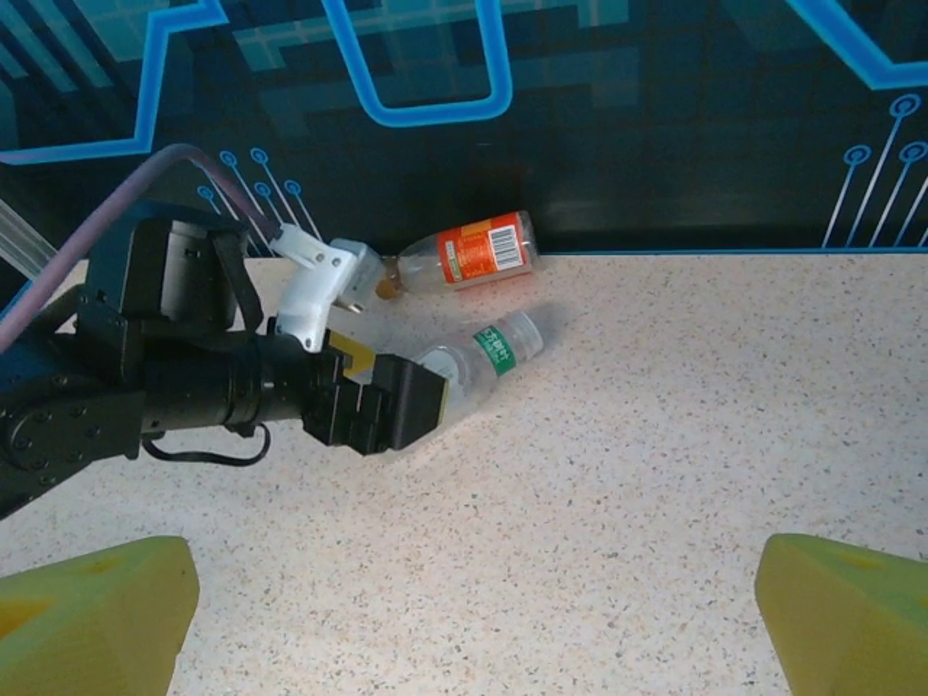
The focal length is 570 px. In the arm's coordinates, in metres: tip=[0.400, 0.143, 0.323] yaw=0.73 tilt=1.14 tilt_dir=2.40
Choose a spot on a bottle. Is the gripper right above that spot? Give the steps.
Bottle: at (490, 250)
Spot straight below the gripper: below the image
Gap right in the image ≈ -0.034 m
Gap up in the image ≈ 0.356 m
Image right, in the arm's axes = (cos(yaw), sin(yaw)) = (cos(0.73), sin(0.73)) = (0.745, 0.667)
Image up, in the arm's axes = (-sin(yaw), cos(yaw)) = (-0.667, 0.745)
Move = gap right * image right + gap up * image up = -0.034 * (0.745, 0.667) + 0.356 * (-0.667, 0.745) = (-0.263, 0.243) m
Goal = tip + move = (0.400, 0.143) + (-0.263, 0.243) = (0.137, 0.386) m
Length of the move = sqrt((-0.263)^2 + 0.243^2) = 0.358 m
Lined up (within 0.02 m)? 0.358 >= 0.02, so no
